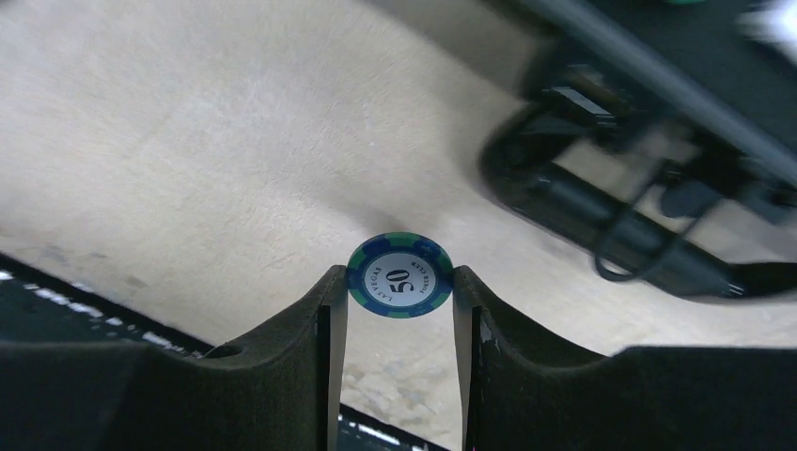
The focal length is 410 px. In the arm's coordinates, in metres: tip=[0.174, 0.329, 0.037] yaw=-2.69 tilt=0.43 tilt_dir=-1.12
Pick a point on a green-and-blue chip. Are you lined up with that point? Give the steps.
Green-and-blue chip: pixel (399, 270)
Going straight down, the gripper lands at: (401, 273)
Error right in the picture ≈ 0.000 m
Error up in the picture ≈ 0.004 m
Picture right, in the arm's axes = (cos(yaw), sin(yaw)) = (cos(-2.69), sin(-2.69)) = (-0.900, -0.436)
Picture up, in the arm's axes = (-sin(yaw), cos(yaw)) = (0.436, -0.900)
Move = error right × picture right + error up × picture up = 0.000 × (-0.900, -0.436) + 0.004 × (0.436, -0.900) = (0.002, -0.004) m
Goal = tip + move = (0.174, 0.329) + (0.002, -0.004) = (0.176, 0.325) m
Distance to move = √(0.002² + (-0.004)²) = 0.004 m
Lined up (within 0.02 m)? 0.004 < 0.02, so yes
